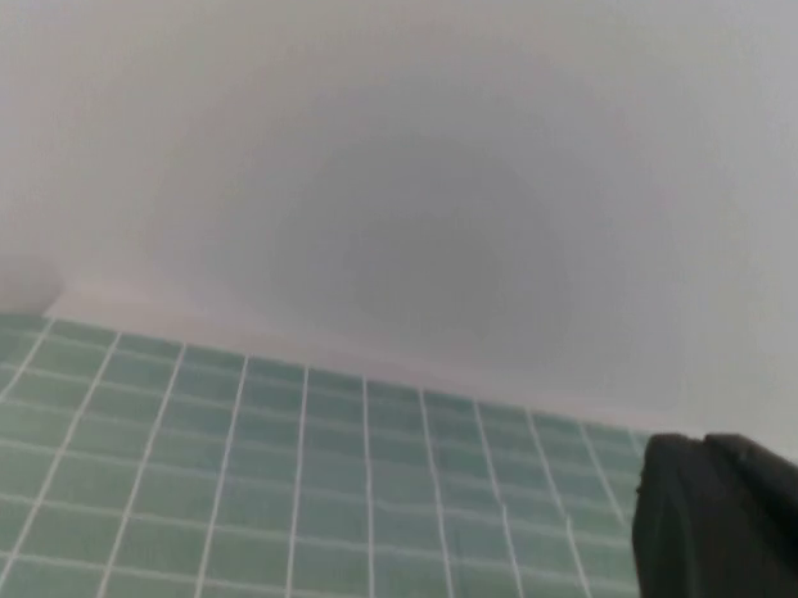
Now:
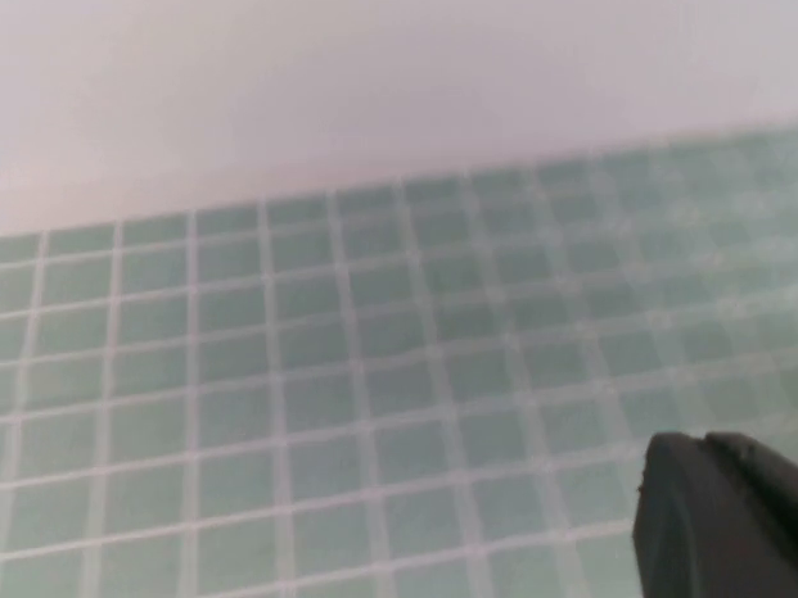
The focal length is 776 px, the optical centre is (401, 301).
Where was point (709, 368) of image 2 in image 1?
hidden
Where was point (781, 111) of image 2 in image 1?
out of view
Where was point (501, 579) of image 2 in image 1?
out of view
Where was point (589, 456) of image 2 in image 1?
hidden
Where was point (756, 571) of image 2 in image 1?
on the gripper
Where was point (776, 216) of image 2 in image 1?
out of view
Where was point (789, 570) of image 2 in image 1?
on the gripper
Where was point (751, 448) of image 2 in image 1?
on the gripper
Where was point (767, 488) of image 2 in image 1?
on the gripper
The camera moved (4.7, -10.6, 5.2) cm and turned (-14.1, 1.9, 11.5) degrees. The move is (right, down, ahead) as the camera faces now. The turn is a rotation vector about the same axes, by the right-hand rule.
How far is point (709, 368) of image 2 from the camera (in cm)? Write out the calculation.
Same point in image 1: hidden, so can't triangulate
Estimated depth ≈ 50.4 cm
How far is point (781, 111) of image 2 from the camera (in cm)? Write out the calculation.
Same point in image 1: out of view, so can't triangulate
Estimated depth ≈ 59.7 cm
